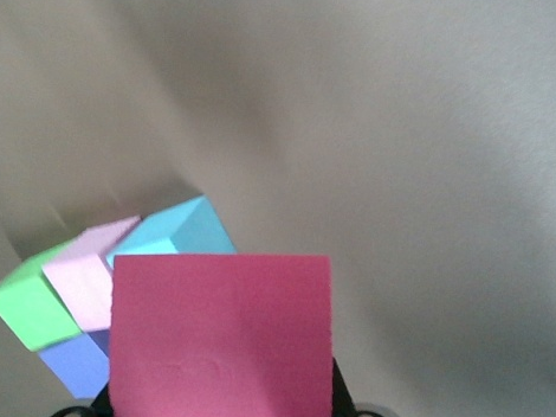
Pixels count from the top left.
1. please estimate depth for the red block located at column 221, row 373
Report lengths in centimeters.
11.9 cm.
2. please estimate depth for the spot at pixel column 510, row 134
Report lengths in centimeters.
26.5 cm.
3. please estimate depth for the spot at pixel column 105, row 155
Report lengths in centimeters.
34.6 cm.
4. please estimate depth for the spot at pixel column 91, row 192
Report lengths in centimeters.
36.6 cm.
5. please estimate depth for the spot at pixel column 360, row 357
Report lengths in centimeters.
36.8 cm.
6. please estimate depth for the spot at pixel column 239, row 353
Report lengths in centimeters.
12.0 cm.
